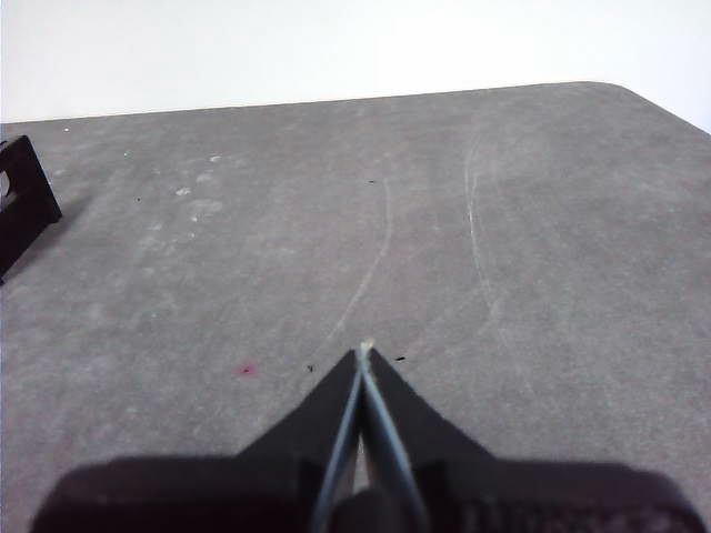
Q1. Does the camera see the point at (64, 46) at a greater distance than the point at (94, 402)?
Options: Yes | No
A1. Yes

Q2. Depth comparison between the point at (361, 177) and the point at (570, 496): which is farther?
Options: the point at (361, 177) | the point at (570, 496)
A2. the point at (361, 177)

Q3. Please tell me the depth of the point at (146, 62) as seen from the camera.
Options: 69 centimetres | 37 centimetres
A3. 69 centimetres

Q4. How far away from the viewer does the point at (437, 325) sit?
Options: 19 centimetres | 52 centimetres | 32 centimetres | 86 centimetres
A4. 32 centimetres

Q5. Check: the point at (493, 142) nearer than 40 centimetres to camera?
Options: No | Yes
A5. No

Q6. Roughly how far is the point at (570, 496) from the point at (361, 177) in the actual scene?
Options: 47 centimetres | 22 centimetres
A6. 47 centimetres

Q7. how far between the point at (94, 402) and the point at (64, 46)
Options: 60 centimetres | 94 centimetres
A7. 60 centimetres

